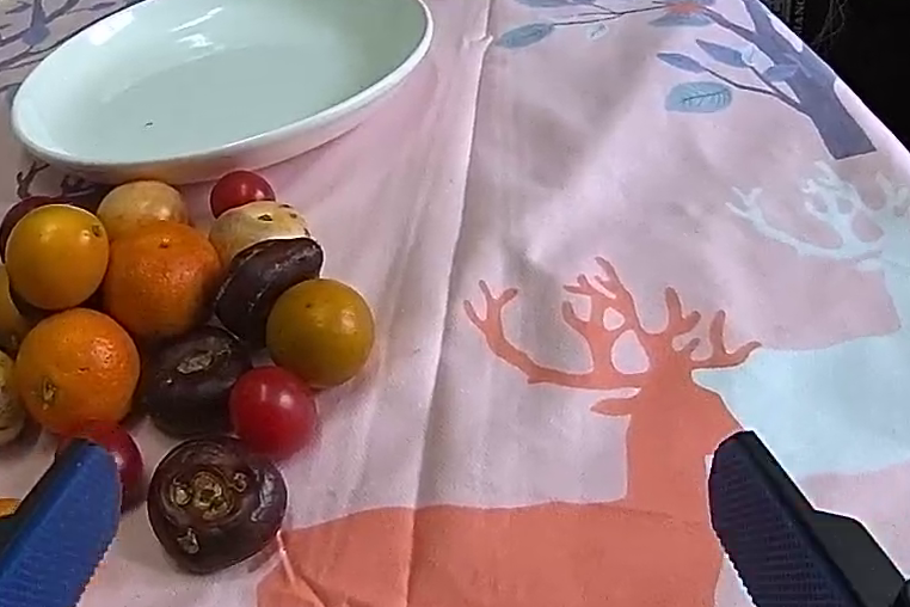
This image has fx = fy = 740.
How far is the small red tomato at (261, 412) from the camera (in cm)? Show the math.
Actual span ≈ 2.8 cm
Edge pixels: (228, 412), (317, 412)
Span in the image = 317 − 228 = 89 px
Distance = focal length × actual span ÷ span in the image = 740 × 2.8 ÷ 89 = 23.3 cm
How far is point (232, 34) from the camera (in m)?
0.494
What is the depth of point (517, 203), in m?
0.322
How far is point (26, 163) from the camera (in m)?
0.398
